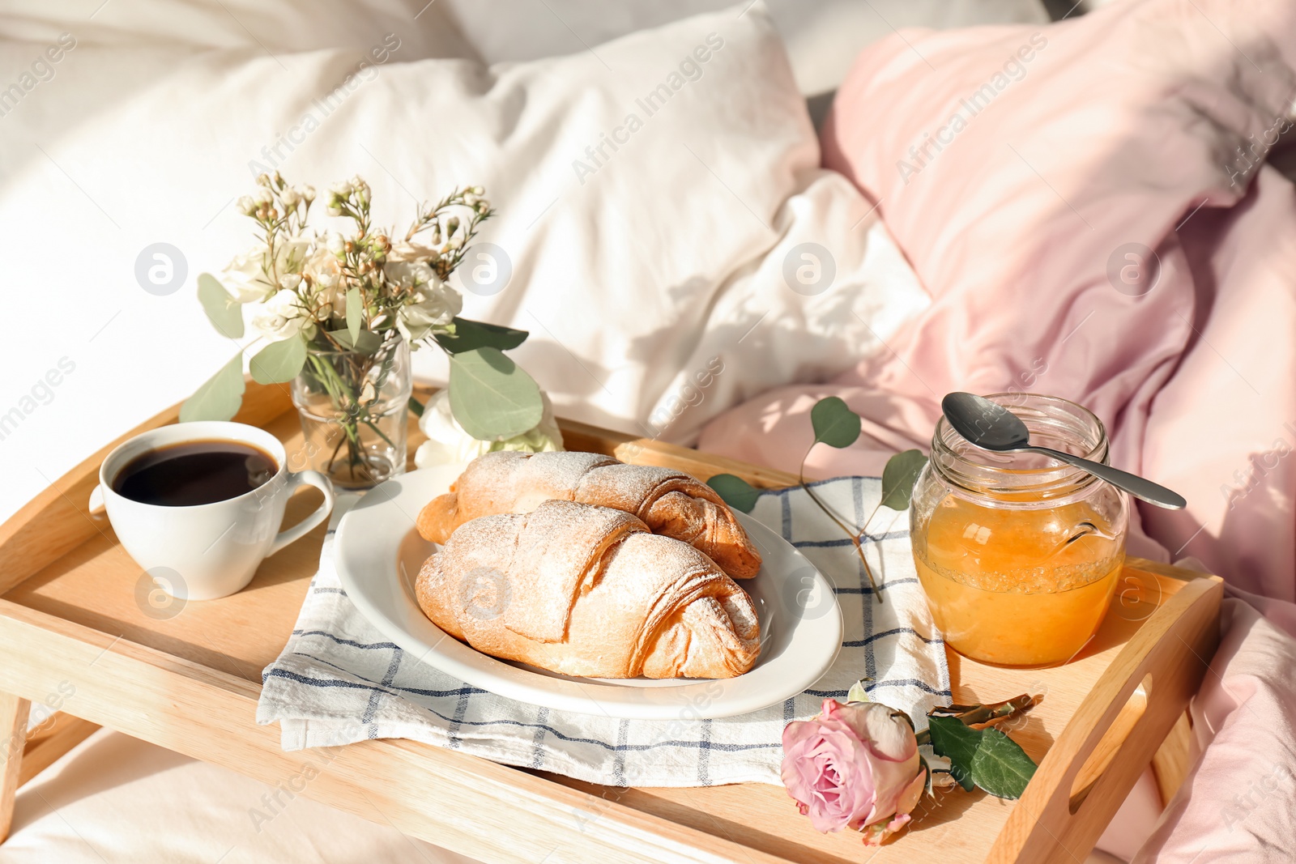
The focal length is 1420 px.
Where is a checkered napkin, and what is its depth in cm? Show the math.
Position in the image: (594, 746)
Opposite edges: (257, 721), (936, 632)
Apparent size = √((936 − 257)² + (721 − 632)²) = 685 px
Real size ≈ 30.2 cm
Depth = focal length × real size ÷ apparent size = 1420 × 30.2 ÷ 685 = 62.6 cm
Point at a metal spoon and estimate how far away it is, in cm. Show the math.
Position in the image: (1016, 440)
Opposite edges: (941, 403), (1183, 507)
Apparent size = √((1183 − 941)² + (507 − 403)²) = 263 px
Real size ≈ 12.0 cm
Depth = focal length × real size ÷ apparent size = 1420 × 12.0 ÷ 263 = 64.8 cm
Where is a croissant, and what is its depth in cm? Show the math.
Position in the image: (602, 490)
Opposite edges: (436, 498), (742, 526)
Apparent size = √((742 − 436)² + (526 − 498)²) = 307 px
Real size ≈ 14.7 cm
Depth = focal length × real size ÷ apparent size = 1420 × 14.7 ÷ 307 = 68.0 cm
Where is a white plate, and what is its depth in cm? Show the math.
Position in the image: (638, 699)
Opposite edges: (338, 574), (829, 663)
Apparent size = √((829 − 338)² + (663 − 574)²) = 499 px
Real size ≈ 22.5 cm
Depth = focal length × real size ÷ apparent size = 1420 × 22.5 ÷ 499 = 64.0 cm
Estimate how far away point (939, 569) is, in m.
0.654
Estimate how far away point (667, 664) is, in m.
0.616
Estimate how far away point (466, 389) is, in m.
0.756
